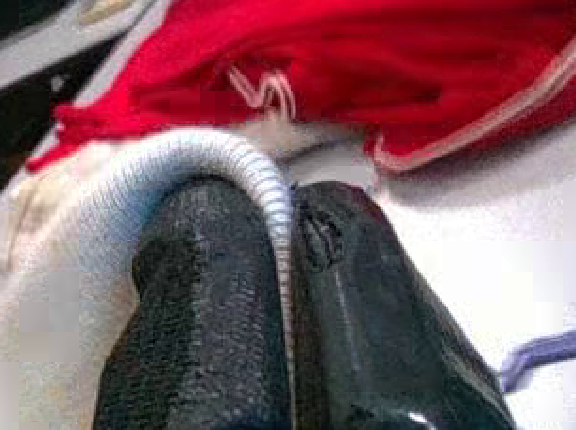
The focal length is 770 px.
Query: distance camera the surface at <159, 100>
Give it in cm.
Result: approx. 67.3 centimeters
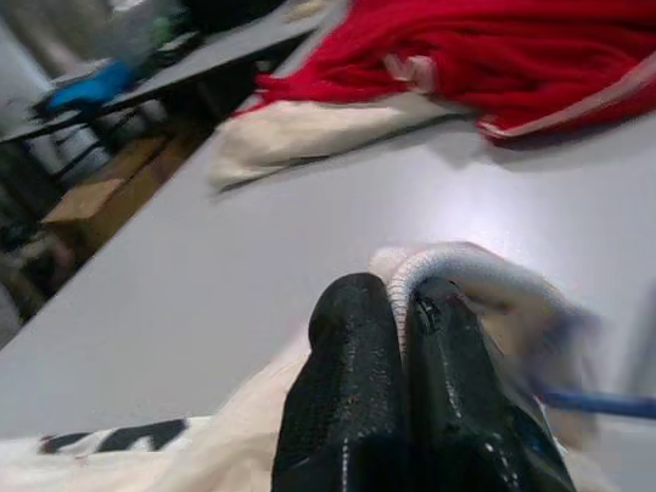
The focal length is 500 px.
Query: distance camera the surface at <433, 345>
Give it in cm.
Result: approx. 6.8 centimeters
